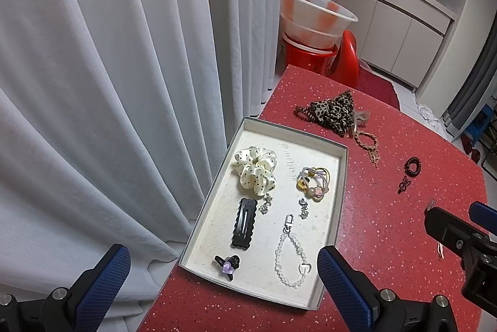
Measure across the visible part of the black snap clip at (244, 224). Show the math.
Real size: about 8.3 cm
Endpoints: (239, 248), (250, 198)
Apparent size = sqrt((250 - 239)^2 + (248 - 198)^2) = 51 px
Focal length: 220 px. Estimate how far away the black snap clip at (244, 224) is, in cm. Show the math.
Distance = focal length * real size / apparent size = 220 * 8.3 / 51 = 35.8 cm
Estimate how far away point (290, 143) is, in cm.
42.0
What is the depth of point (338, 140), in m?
0.42
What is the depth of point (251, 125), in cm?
42.8
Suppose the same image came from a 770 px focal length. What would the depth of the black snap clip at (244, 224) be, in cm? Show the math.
Distance = focal length * real size / apparent size = 770 * 8.3 / 51 = 125.3 cm
